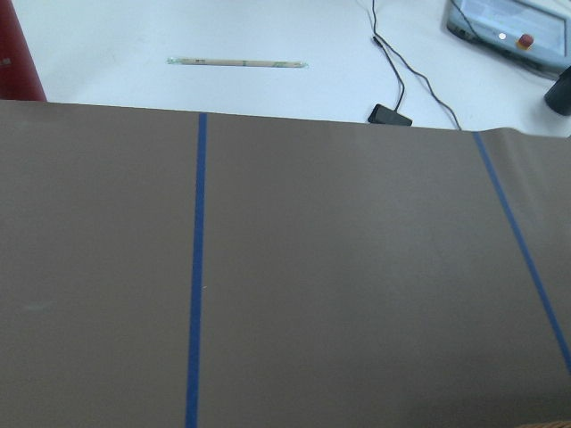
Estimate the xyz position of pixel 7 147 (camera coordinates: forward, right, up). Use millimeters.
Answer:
(456, -307, 75)

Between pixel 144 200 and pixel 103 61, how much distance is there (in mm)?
365

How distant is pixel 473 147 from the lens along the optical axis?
59.2 cm

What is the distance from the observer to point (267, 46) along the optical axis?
30.88 inches

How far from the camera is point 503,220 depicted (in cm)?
53.5

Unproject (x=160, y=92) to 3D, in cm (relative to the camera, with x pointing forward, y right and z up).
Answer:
(67.9, -20.5, 20.3)

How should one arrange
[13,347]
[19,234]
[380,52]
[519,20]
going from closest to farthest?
[13,347], [19,234], [380,52], [519,20]

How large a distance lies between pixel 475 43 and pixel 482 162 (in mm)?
493

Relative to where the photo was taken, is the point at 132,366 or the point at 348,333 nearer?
the point at 132,366

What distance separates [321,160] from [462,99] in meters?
0.45

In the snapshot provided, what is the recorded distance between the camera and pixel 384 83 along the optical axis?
0.80 meters

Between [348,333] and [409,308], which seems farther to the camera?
[409,308]

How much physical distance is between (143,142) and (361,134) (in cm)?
28.4

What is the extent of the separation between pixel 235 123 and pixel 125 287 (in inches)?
9.75

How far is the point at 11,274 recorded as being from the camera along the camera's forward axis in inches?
15.22

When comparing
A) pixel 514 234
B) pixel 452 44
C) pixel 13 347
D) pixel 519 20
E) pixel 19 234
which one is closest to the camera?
pixel 13 347

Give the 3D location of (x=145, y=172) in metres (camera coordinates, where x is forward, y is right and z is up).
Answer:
(0.472, -0.159, 0.049)

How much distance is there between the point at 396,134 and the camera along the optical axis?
577 mm

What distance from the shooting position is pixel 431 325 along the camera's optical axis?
0.44 metres

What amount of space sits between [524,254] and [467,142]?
7.03 inches

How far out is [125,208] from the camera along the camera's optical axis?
0.44 m

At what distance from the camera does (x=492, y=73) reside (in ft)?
2.91

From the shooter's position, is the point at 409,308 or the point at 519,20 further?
the point at 519,20
